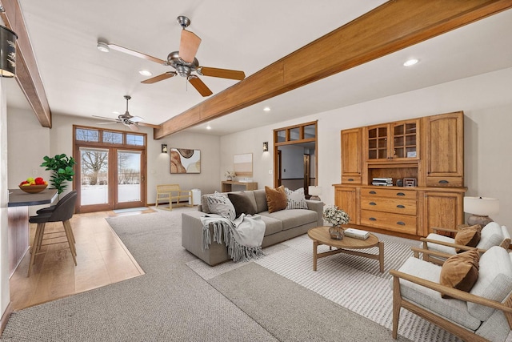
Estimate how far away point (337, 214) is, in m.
2.693
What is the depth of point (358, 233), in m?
2.732
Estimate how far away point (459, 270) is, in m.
1.396
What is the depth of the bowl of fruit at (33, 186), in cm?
278.0
